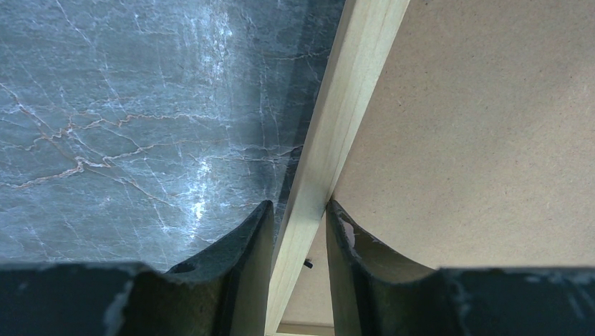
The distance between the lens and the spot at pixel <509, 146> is 5 in.
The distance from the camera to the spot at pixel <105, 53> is 4 in.
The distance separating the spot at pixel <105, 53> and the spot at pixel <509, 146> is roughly 6 in.
